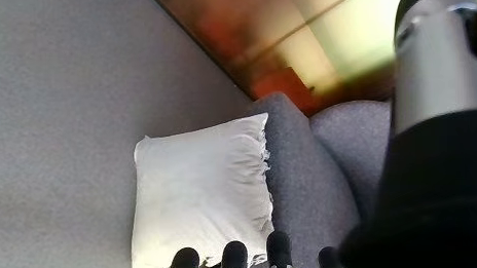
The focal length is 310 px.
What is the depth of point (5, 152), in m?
0.717
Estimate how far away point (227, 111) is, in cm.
144.5
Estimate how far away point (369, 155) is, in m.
1.202
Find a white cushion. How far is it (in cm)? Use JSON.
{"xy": [204, 198], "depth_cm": 77.2}
